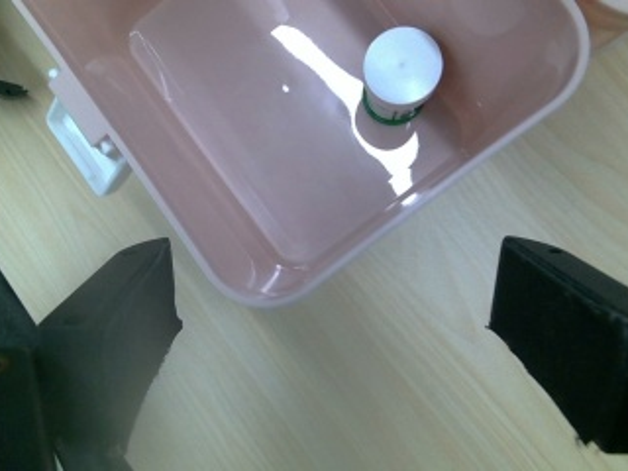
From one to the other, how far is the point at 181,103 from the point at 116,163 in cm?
12.6

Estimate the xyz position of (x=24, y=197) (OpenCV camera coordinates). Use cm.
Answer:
(-21.0, -2.8, 29.9)

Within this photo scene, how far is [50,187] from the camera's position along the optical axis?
0.299m

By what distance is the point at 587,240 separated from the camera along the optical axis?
0.274 meters

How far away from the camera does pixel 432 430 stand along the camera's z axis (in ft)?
0.918

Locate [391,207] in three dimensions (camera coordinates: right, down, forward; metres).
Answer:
(0.050, -0.018, 0.278)

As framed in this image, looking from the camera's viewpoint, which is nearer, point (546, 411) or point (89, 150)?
point (89, 150)

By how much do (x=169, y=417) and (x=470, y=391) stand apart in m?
0.202

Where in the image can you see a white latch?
(81, 148)

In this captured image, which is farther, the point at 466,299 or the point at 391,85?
the point at 466,299

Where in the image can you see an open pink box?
(509,118)

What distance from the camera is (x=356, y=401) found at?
283mm

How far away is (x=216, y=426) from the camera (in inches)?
11.36

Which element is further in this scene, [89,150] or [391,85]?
[391,85]

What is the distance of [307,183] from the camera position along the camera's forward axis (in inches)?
11.15

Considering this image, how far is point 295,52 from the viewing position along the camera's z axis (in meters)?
0.283

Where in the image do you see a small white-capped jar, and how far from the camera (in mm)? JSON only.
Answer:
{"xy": [403, 75], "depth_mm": 222}

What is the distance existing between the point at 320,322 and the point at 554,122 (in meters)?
0.196

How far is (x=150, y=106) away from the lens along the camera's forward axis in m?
0.264
